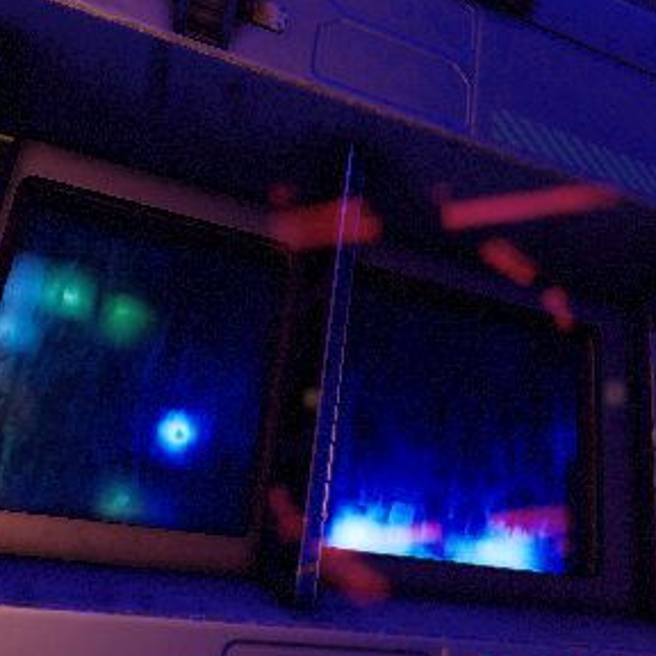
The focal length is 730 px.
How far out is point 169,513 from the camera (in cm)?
260

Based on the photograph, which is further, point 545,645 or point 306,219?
point 306,219

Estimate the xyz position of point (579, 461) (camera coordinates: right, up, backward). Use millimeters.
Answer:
(1128, -596, -3072)

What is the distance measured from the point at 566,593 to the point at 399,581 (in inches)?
27.5

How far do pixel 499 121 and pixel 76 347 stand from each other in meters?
1.73

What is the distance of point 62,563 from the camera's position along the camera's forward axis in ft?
7.34

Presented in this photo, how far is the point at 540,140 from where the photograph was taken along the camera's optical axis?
2.75 meters

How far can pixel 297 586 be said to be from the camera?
2058mm

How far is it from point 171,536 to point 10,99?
1.50 m

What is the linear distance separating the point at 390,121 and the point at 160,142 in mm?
810

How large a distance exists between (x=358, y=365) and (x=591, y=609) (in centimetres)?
135

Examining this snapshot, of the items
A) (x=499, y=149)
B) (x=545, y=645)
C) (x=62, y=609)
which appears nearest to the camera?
(x=62, y=609)

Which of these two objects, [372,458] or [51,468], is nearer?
[51,468]

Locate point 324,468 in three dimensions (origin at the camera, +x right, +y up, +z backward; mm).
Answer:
(2, -431, -2204)

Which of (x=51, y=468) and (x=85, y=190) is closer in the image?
(x=51, y=468)

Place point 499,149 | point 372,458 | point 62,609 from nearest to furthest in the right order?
1. point 62,609
2. point 499,149
3. point 372,458

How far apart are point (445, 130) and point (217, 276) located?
3.40 feet

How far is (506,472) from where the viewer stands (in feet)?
9.81

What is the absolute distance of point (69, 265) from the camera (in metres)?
2.84

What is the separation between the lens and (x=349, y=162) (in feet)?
8.67

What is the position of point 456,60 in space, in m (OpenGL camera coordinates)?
(0.50, 0.98, -2.76)

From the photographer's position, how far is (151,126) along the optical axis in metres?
2.70

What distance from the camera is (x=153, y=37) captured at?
2.45m
